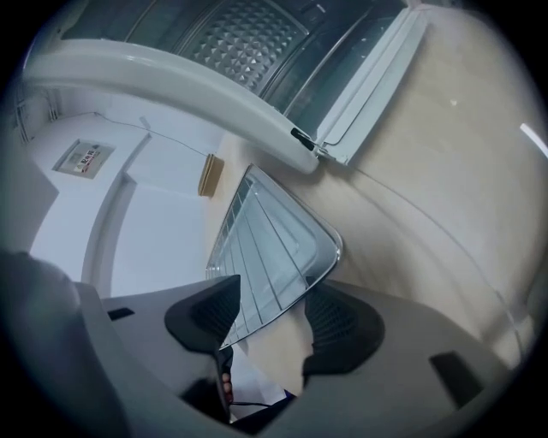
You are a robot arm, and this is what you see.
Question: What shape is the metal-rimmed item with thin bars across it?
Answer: It is roughly rectangular with rounded corners.

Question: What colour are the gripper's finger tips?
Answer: Black

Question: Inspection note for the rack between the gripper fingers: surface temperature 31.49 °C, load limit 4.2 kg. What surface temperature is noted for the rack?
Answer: 31.49 °C

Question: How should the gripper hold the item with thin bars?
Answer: Firmly by its rim, keeping it level

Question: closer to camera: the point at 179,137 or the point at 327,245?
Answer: point at 327,245

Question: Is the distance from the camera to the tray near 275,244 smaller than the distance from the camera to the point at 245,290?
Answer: Yes

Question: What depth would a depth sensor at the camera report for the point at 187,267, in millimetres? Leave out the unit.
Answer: 886

